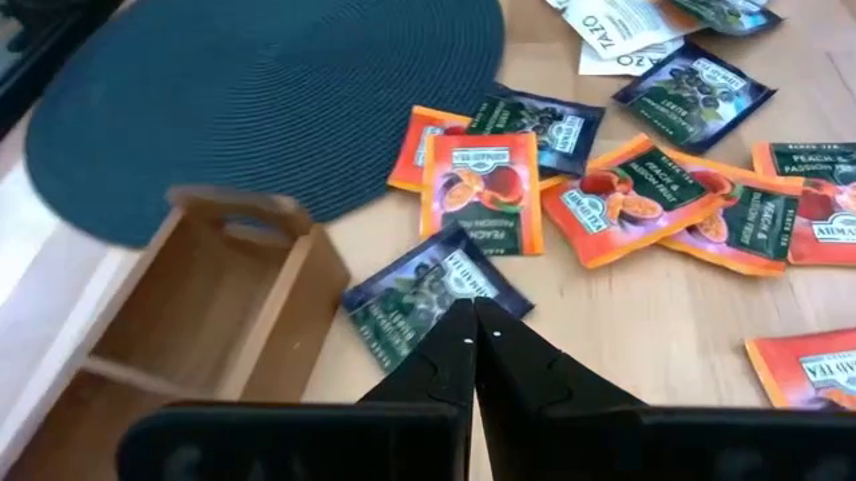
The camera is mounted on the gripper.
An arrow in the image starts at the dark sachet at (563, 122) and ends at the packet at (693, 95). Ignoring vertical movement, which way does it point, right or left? Right.
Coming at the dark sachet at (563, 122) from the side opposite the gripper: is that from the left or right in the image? Right.
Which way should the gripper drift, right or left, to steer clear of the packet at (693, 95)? Left.
